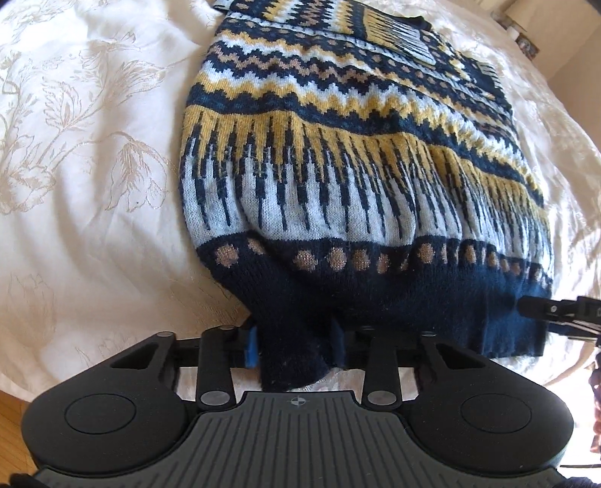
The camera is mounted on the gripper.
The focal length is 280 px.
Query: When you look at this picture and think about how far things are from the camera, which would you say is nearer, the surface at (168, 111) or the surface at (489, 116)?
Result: surface at (168, 111)
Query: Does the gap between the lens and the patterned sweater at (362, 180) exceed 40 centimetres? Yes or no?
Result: no
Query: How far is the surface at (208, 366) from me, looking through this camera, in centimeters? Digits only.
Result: 7.4
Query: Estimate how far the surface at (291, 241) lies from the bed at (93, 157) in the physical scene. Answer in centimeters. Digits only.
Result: 12.9
